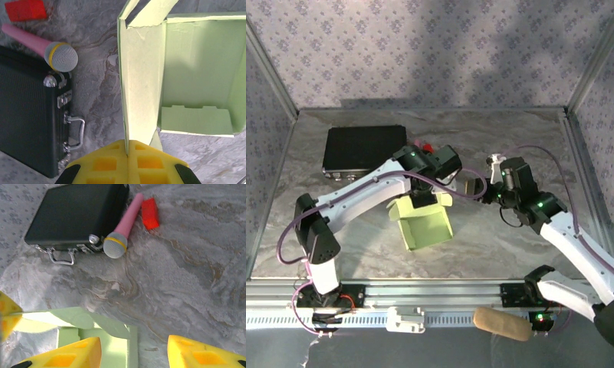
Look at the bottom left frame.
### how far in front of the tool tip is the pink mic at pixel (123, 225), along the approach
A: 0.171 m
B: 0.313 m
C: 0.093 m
B: 0.313 m

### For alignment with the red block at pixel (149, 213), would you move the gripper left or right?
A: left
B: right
B: right

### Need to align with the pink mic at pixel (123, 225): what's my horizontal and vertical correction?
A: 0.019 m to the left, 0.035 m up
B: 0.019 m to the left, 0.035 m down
A: 0.019 m to the left, 0.035 m up

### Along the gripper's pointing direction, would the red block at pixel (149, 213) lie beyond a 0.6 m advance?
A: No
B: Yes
A: No

